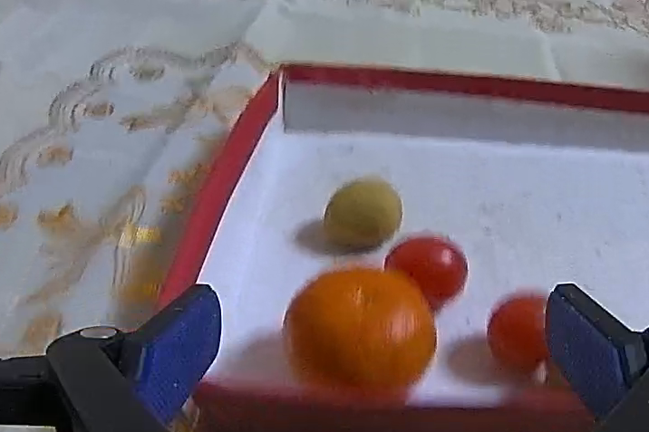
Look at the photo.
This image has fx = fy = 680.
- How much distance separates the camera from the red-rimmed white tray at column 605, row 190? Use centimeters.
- Approximately 31 cm.
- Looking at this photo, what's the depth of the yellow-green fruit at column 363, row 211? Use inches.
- Approximately 10 in.
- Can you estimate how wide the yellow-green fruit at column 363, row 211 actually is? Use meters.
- Approximately 0.03 m.
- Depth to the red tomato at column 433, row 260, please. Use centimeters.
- Approximately 22 cm.
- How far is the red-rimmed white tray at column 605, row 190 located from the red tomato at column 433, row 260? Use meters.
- Approximately 0.12 m.
